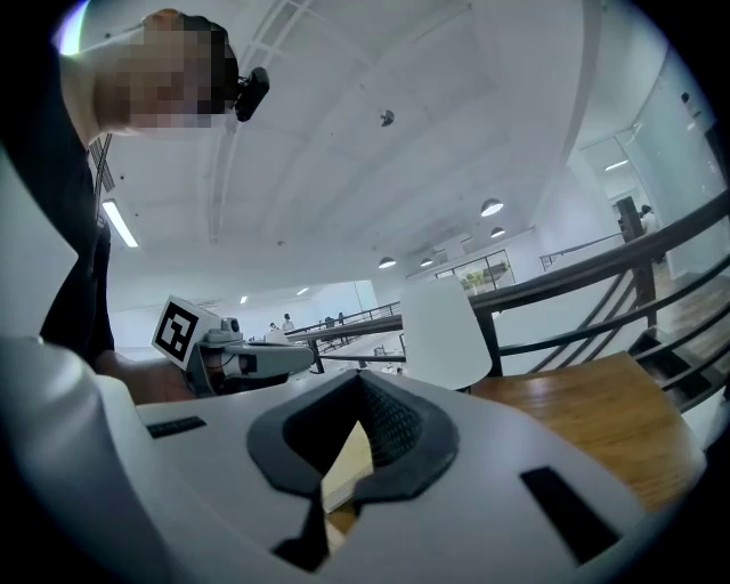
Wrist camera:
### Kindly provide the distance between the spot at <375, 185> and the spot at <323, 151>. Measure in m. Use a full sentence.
Measured point to point, the spot at <375, 185> and the spot at <323, 151> are 1.52 m apart.

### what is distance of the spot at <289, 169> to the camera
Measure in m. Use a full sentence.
The z-distance from the camera to the spot at <289, 169> is 2.55 m.

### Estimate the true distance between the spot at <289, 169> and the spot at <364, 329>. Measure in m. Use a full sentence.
The straight-line distance between the spot at <289, 169> and the spot at <364, 329> is 3.12 m.

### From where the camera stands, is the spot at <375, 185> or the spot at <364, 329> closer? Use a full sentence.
Of the spot at <364, 329> and the spot at <375, 185>, the one nearer the lens is the spot at <364, 329>.

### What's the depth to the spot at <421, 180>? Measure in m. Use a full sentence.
From where the picture was taken, the spot at <421, 180> is about 3.68 m away.

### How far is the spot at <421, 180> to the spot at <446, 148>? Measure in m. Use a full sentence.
The distance separating the spot at <421, 180> and the spot at <446, 148> is roughly 0.99 m.

